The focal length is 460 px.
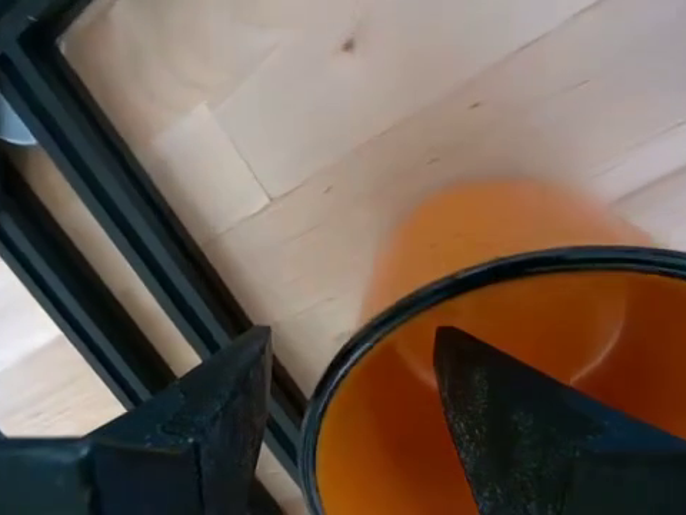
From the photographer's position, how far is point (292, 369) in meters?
0.208

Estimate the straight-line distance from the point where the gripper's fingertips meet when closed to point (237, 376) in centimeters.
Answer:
3.9

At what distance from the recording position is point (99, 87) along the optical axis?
17.1cm

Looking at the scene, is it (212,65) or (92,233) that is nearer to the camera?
(212,65)

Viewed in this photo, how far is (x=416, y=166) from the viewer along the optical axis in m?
0.167

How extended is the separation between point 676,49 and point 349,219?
0.113 meters

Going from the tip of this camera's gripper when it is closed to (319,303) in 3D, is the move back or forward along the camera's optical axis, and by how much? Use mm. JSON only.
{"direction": "forward", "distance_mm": 84}

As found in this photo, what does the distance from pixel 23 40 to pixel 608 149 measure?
0.205m

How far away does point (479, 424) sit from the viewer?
0.085m

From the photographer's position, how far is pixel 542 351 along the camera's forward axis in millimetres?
185

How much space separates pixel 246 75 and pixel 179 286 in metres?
0.086

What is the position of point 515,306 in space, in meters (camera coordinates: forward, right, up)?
(0.180, 0.065, -0.019)

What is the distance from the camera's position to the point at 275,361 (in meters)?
0.208

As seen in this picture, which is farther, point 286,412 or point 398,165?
point 286,412

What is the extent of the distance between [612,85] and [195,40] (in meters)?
0.138

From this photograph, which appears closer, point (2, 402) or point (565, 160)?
point (565, 160)

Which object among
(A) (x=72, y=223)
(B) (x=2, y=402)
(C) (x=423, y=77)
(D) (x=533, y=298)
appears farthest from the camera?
(B) (x=2, y=402)

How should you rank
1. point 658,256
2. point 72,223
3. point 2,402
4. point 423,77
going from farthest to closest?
point 2,402 > point 72,223 > point 423,77 > point 658,256

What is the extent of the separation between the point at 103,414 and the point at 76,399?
0.017 meters

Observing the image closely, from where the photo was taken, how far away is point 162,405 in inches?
2.55

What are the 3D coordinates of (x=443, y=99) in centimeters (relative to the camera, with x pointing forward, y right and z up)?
(15.8, 3.3, 5.3)

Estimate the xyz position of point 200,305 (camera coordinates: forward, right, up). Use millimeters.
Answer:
(186, -59, -20)

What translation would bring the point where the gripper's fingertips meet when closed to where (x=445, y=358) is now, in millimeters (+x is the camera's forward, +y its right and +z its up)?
(-10, 20, -1)

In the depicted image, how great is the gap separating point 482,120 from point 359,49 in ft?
0.156

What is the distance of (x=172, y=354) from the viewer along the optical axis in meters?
0.217

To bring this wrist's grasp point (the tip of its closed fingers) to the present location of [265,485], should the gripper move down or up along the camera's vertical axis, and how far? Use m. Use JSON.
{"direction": "down", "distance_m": 0.100}

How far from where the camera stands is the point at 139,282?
0.204 metres
